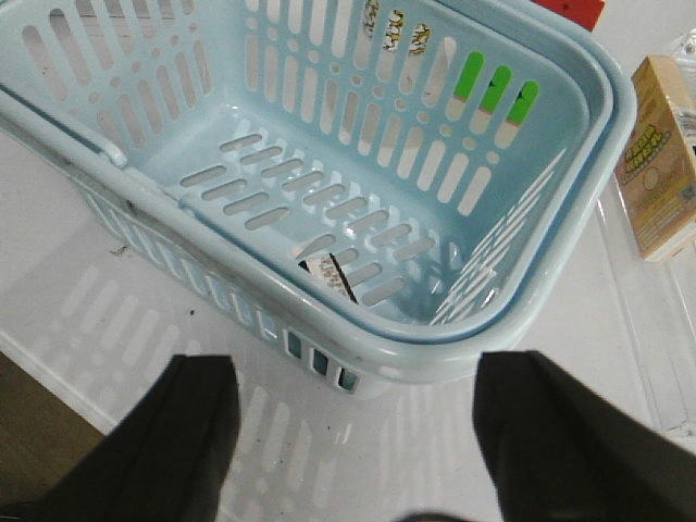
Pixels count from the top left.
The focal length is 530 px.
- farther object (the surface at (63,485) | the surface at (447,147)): the surface at (447,147)
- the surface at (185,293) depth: 393 mm
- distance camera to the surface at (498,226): 352 mm
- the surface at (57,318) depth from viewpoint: 375 mm
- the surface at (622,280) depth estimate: 443 mm
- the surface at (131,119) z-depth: 393 mm
